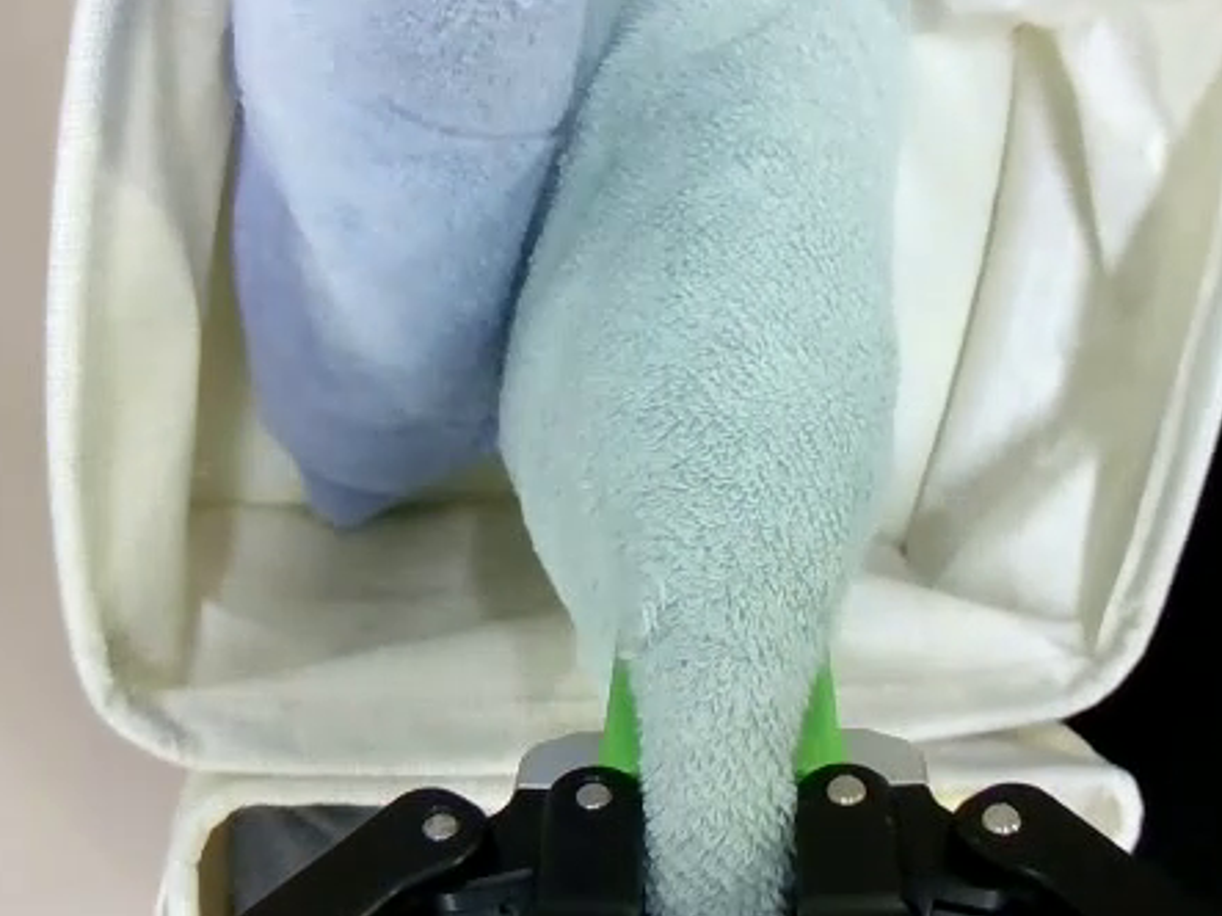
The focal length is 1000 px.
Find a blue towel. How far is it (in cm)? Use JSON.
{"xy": [704, 337], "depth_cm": 14.5}
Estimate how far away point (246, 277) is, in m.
0.217
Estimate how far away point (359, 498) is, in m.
0.274
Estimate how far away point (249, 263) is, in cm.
21.3
